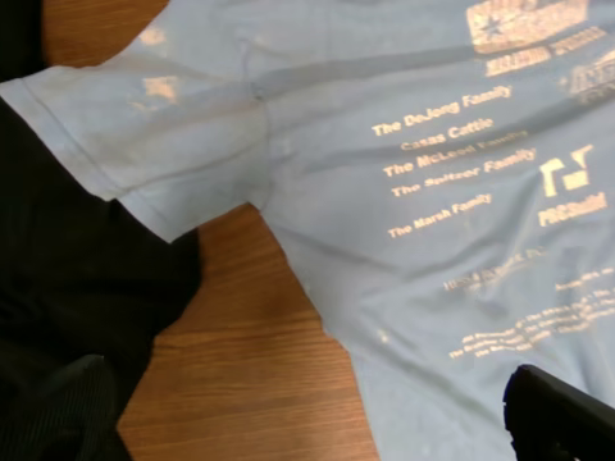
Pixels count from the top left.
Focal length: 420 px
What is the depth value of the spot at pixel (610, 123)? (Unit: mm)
333

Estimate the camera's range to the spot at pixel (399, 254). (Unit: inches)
13.6

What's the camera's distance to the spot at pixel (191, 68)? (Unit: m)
0.329

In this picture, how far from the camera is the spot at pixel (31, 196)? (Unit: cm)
30.2

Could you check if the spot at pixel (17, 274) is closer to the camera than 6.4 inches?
Nope.

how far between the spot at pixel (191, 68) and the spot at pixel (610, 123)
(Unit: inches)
13.4

